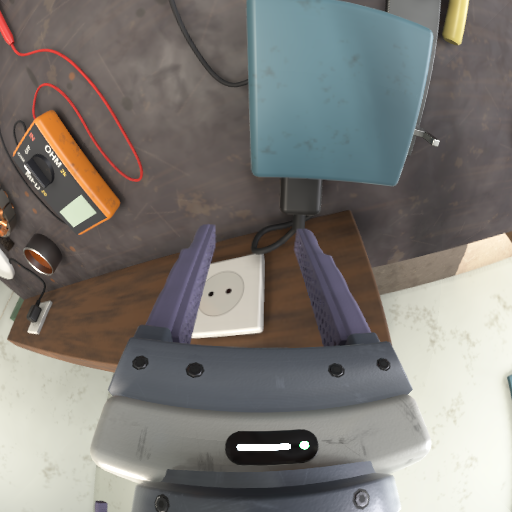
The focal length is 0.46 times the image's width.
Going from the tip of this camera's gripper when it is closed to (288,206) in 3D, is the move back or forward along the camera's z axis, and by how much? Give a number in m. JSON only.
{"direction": "forward", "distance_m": 0.025}

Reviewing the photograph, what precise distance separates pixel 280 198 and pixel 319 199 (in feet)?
0.108

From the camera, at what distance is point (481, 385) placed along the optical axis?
2.872 feet

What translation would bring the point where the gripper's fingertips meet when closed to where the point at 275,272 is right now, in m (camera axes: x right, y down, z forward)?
(0.019, 0.029, 0.056)

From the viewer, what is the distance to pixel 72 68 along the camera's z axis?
4.78 inches

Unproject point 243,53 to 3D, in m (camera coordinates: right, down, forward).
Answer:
(-0.010, -0.154, 0.134)

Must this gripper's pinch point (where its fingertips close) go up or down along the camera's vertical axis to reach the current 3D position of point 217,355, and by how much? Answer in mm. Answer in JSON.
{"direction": "down", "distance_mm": 40}

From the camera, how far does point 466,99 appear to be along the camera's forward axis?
4.94 inches

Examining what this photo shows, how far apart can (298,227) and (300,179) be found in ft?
0.138

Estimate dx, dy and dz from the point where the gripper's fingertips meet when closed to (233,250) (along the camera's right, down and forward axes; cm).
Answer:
(-2.5, 0.7, 9.9)

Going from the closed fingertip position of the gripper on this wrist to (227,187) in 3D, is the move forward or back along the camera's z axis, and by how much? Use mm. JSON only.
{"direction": "forward", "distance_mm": 63}

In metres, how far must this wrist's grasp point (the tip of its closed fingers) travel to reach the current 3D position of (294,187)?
0.056

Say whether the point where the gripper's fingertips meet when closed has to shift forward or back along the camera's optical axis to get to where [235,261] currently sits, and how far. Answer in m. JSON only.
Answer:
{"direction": "forward", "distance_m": 0.072}

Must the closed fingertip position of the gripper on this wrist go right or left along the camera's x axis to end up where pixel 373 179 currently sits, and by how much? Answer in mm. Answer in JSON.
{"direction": "right", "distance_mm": 76}

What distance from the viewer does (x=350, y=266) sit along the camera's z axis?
196 mm

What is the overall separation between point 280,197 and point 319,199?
3.3cm

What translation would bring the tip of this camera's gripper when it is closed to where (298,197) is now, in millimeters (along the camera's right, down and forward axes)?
(35, -35, 22)

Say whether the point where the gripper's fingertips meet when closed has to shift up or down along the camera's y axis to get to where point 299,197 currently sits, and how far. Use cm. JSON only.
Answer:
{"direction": "up", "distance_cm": 3.5}

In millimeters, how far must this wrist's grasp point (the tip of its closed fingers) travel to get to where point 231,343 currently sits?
93

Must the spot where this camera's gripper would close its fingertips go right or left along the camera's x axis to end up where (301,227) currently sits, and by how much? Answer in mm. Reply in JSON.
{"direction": "right", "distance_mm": 40}
